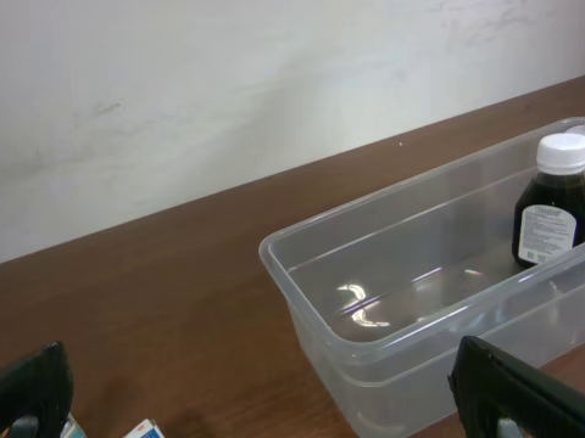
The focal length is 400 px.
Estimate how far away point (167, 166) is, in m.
0.598
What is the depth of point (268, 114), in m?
0.607
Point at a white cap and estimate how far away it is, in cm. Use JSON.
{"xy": [563, 147], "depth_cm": 27.7}
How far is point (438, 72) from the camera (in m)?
0.655
